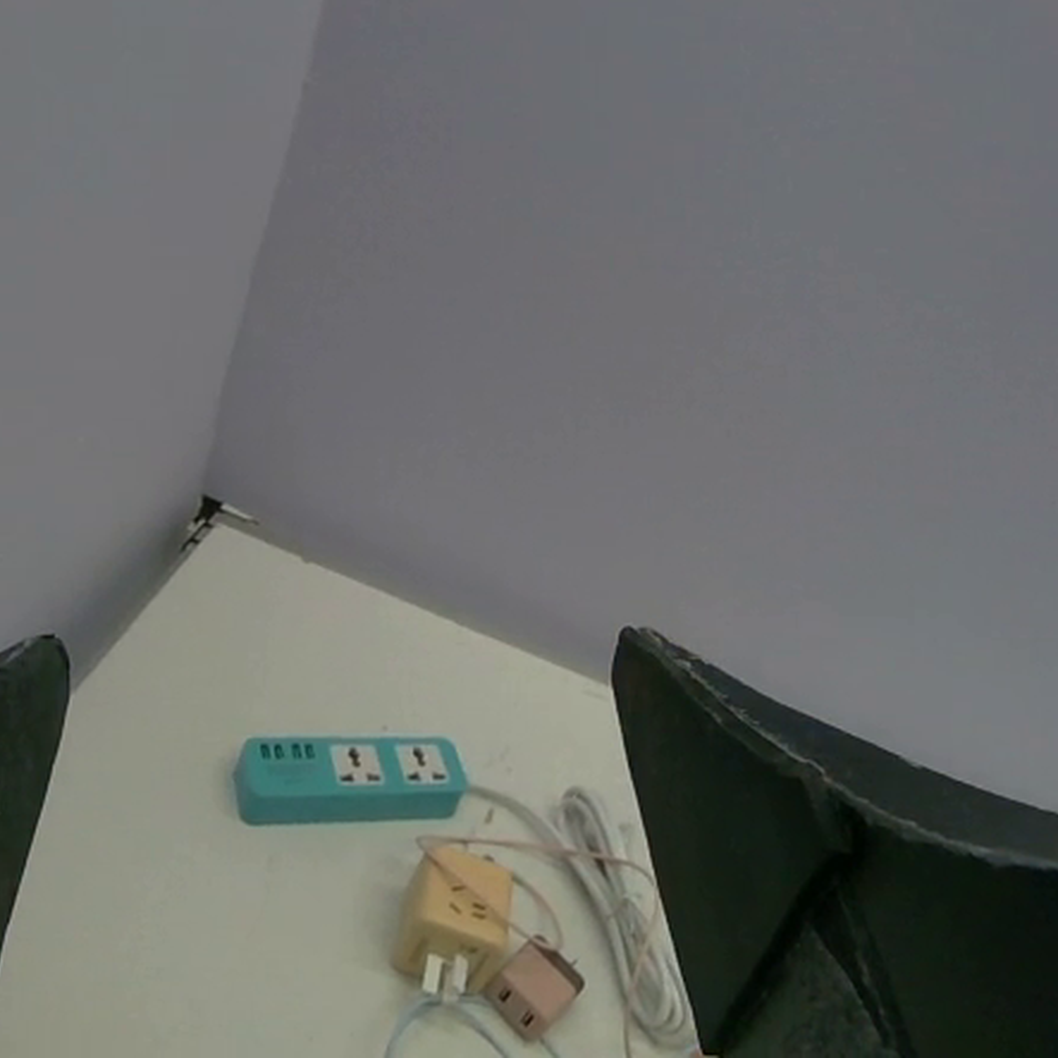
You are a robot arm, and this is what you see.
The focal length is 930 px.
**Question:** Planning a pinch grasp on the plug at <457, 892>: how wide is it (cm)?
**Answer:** 6.2

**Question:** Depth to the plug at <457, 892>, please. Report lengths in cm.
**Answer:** 54.7

